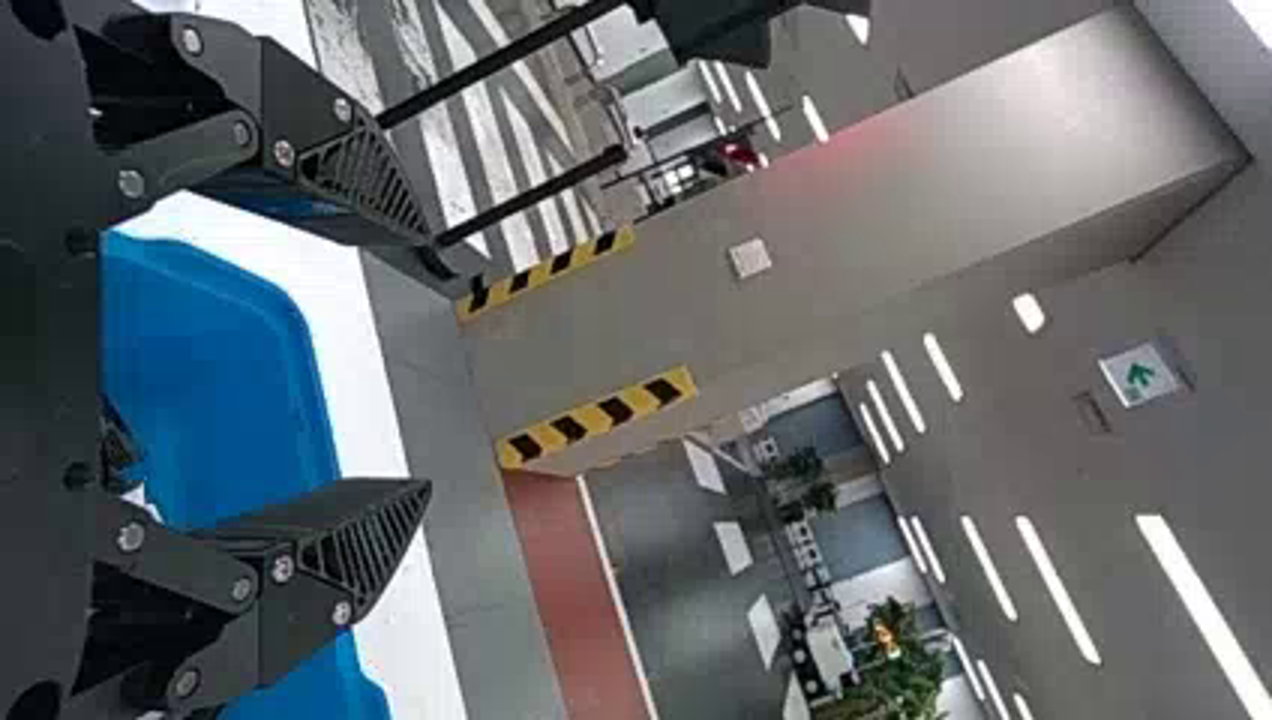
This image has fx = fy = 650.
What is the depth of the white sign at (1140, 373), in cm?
264.1
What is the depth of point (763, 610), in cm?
756.4
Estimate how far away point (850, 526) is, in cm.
1125.1
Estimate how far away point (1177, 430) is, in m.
3.016
